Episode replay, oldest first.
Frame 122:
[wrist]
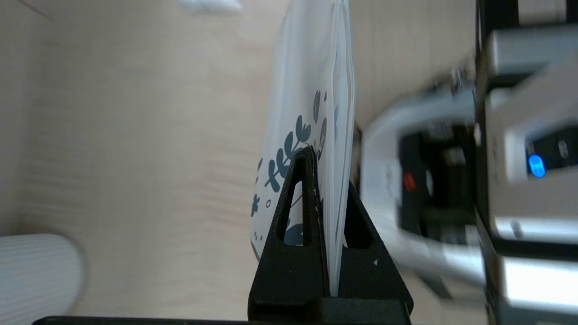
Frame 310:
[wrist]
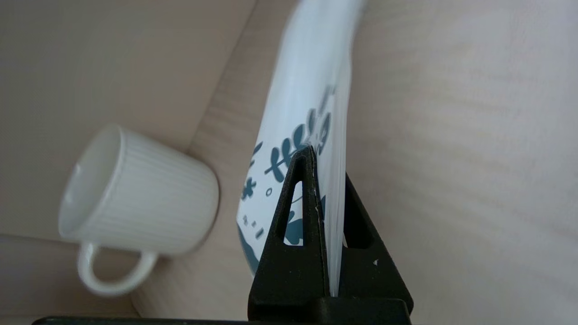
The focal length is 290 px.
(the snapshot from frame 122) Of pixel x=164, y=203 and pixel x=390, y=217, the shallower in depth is pixel x=164, y=203.
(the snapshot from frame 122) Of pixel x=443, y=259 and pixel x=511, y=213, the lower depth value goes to pixel x=511, y=213.
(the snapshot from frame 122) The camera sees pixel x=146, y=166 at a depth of 0.30m.
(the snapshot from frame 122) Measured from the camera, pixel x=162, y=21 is 0.32m away.
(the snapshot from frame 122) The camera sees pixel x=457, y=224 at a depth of 0.71m.
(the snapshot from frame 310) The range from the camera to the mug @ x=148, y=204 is 0.22m.
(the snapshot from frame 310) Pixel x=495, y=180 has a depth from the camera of 0.15m.
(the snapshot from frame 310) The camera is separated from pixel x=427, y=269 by 0.15m.
